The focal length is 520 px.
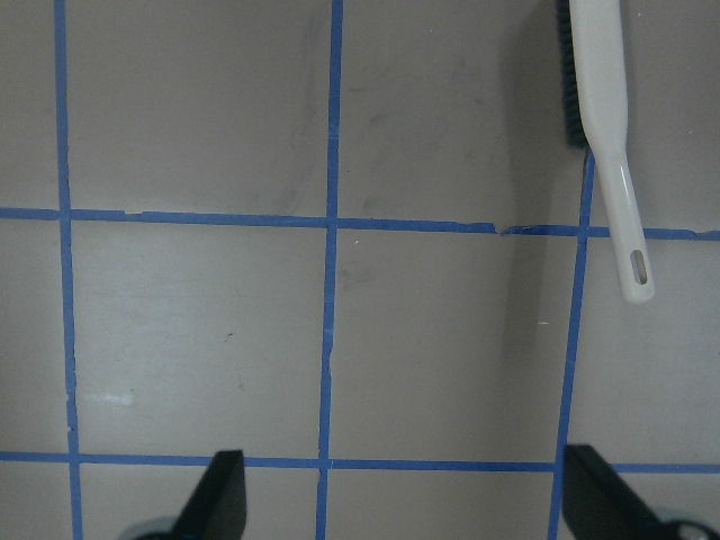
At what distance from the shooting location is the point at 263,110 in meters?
0.467

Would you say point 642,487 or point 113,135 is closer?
point 113,135

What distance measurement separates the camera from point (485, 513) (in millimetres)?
534

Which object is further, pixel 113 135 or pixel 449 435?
pixel 449 435

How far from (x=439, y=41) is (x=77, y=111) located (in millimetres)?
329

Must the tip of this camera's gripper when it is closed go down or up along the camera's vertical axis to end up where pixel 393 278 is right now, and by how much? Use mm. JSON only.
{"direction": "up", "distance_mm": 49}

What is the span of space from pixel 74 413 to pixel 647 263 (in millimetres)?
537

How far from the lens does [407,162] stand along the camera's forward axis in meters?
0.479

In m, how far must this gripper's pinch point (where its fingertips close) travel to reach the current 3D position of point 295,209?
0.350

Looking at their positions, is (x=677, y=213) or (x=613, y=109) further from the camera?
(x=677, y=213)

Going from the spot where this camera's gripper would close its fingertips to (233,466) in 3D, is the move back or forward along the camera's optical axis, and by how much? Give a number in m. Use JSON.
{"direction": "back", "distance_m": 0.026}

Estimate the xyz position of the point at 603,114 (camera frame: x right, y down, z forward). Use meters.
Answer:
(0.195, -0.125, 0.427)

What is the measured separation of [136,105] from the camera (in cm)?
46.2

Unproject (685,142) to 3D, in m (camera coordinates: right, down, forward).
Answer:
(0.298, -0.116, 0.485)

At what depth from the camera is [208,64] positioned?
46.0cm

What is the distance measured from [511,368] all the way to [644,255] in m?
0.165

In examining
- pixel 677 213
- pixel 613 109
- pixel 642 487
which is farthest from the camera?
pixel 642 487

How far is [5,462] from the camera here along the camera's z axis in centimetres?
50.9

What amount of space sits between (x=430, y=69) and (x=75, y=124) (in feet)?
1.052

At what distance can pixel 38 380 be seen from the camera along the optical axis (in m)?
0.498

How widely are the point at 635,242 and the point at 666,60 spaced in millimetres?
186

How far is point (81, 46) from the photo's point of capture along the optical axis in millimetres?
453

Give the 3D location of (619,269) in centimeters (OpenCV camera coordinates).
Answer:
(20.7, 0.2, 42.7)

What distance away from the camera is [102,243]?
0.480 meters

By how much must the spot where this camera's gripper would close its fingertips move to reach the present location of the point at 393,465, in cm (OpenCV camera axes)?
(1.6, 14.0, 36.3)

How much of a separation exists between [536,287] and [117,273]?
0.396 meters

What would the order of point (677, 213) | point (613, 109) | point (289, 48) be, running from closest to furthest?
point (613, 109)
point (289, 48)
point (677, 213)
